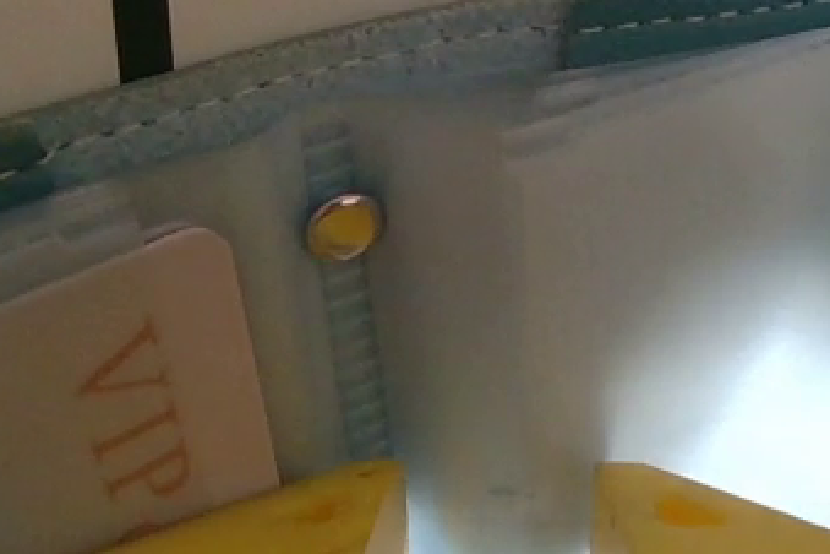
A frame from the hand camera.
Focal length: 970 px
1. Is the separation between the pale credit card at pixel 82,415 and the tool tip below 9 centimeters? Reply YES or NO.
YES
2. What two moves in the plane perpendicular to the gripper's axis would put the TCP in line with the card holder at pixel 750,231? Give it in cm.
right by 2.4 centimeters and up by 2.4 centimeters
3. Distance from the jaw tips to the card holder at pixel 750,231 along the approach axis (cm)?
1.1 centimeters
